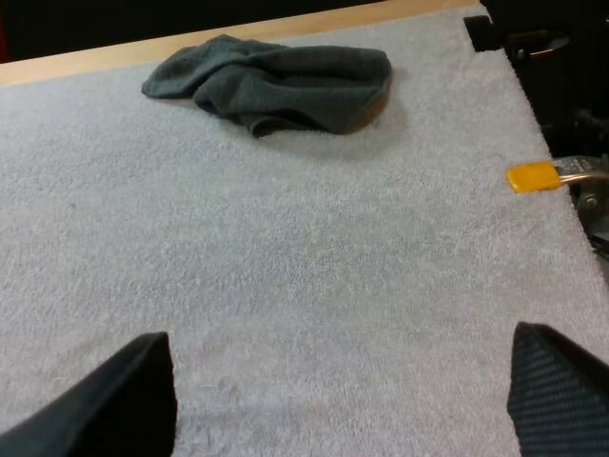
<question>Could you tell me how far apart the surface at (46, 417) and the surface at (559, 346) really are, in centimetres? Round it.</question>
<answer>about 8 cm</answer>
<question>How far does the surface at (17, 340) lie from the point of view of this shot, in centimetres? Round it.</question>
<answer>about 38 cm</answer>
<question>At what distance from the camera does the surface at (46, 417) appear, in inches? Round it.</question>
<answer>about 3 in</answer>
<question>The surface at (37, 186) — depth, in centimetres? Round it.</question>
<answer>about 50 cm</answer>
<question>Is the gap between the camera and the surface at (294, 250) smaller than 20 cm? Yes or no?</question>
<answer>no</answer>
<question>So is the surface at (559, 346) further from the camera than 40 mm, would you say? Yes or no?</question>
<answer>yes</answer>
